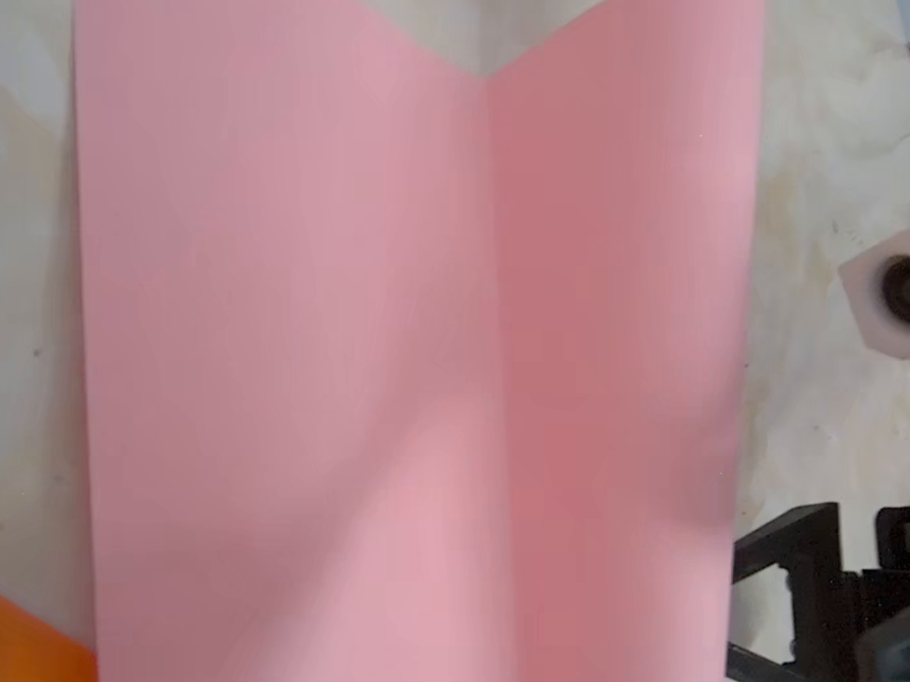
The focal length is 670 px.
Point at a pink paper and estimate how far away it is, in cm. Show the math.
Pixel: (413, 268)
Edges: (91, 467), (731, 467)
Span in pixels = 731 - 91 = 640 px
True span ≈ 13.4 cm
Distance = focal length × true span / span in pixels = 670 × 13.4 / 640 = 14.0 cm
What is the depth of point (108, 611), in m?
0.11
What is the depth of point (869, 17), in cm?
45.2
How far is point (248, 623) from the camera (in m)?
0.12
